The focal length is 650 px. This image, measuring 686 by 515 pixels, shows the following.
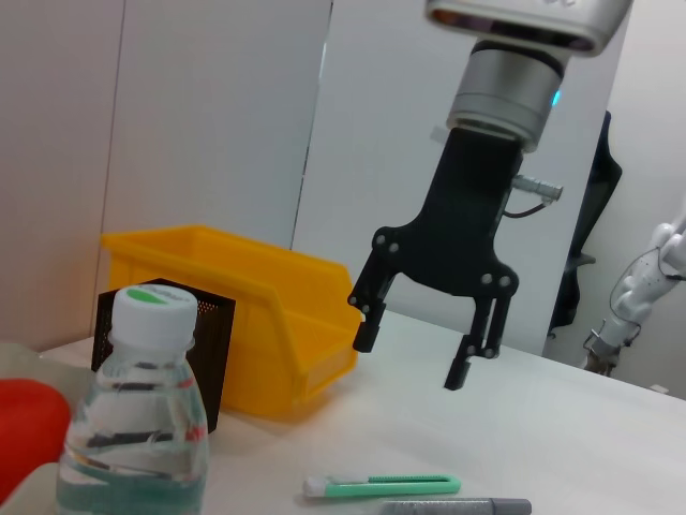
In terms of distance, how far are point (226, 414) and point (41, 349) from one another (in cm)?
20.1

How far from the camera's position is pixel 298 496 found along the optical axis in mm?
458

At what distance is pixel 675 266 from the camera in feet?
6.02

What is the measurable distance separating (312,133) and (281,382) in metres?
0.53

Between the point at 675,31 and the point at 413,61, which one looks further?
the point at 675,31

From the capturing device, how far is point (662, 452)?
0.65 meters

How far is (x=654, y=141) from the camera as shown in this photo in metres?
2.43

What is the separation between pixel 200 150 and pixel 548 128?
45.9 centimetres

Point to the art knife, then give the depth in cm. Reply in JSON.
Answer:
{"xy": [381, 486], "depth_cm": 47.1}

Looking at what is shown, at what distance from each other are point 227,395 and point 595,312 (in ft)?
7.59

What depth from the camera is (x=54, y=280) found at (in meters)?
0.61

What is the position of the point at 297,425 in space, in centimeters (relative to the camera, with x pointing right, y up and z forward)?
(-3.3, -14.2, 56.2)

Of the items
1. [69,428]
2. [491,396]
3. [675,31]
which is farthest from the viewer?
[675,31]

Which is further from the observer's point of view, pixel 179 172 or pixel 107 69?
pixel 179 172

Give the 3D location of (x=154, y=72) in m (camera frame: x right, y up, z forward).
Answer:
(-0.181, 0.188, 0.658)

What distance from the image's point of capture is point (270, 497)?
0.45 meters

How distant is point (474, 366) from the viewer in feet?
2.60

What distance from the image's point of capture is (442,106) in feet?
3.00
